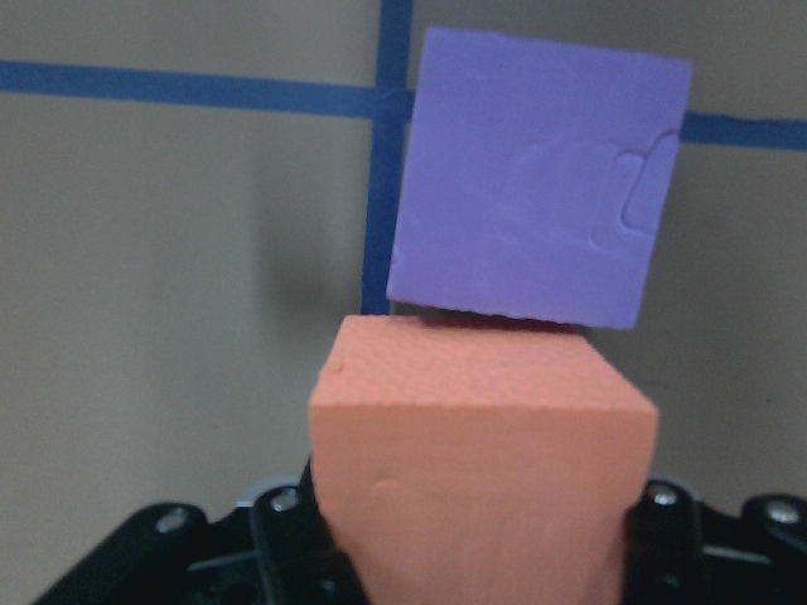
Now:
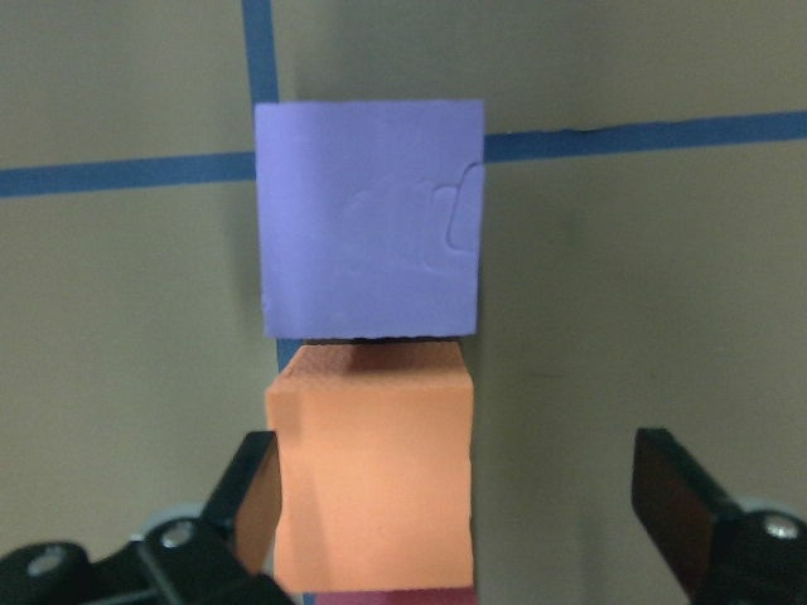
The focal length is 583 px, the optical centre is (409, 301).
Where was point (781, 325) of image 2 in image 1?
out of view
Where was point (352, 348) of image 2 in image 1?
moved
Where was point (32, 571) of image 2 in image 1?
on the gripper
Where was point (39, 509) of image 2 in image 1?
out of view
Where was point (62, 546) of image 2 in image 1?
on the gripper
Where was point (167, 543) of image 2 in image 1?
on the gripper
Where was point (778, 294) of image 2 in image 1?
out of view
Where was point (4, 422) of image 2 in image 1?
out of view
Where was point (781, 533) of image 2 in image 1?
on the gripper
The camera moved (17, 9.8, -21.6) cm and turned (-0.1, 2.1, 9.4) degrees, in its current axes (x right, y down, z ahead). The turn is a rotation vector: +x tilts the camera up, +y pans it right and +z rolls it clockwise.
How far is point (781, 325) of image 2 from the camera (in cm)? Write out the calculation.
In image 1: out of view, so can't triangulate
Depth by eye ≈ 23.9 cm
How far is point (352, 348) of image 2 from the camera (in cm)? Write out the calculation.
In image 1: it moved, so can't triangulate
Depth by eye ≈ 20.9 cm
